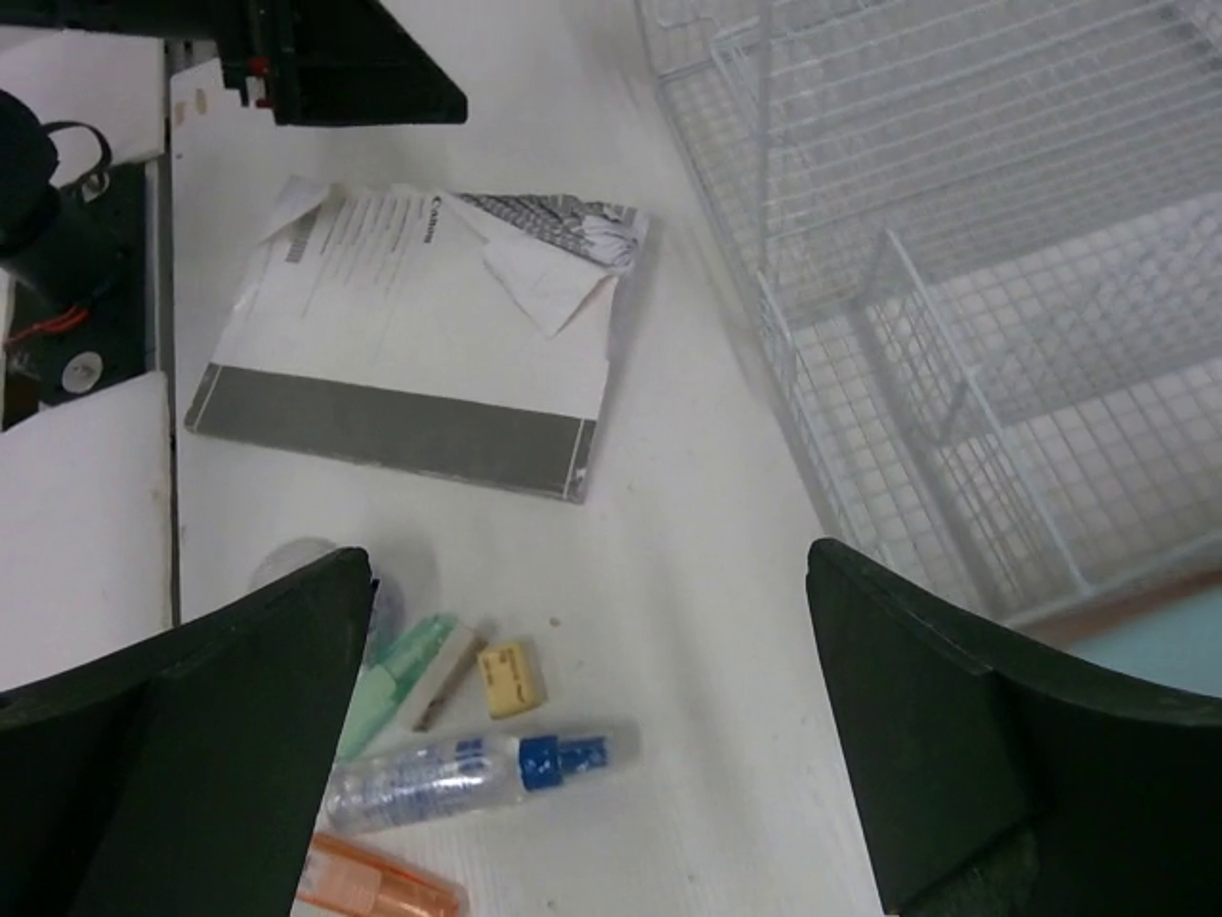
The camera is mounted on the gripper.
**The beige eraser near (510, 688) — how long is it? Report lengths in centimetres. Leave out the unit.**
3.3

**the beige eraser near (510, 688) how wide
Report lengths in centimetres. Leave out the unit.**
2.4

